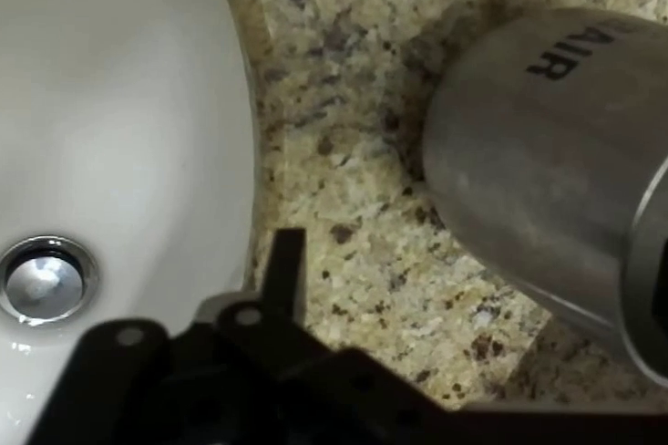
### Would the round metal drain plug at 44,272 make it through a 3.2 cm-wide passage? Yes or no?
no

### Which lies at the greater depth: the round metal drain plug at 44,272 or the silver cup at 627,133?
round metal drain plug

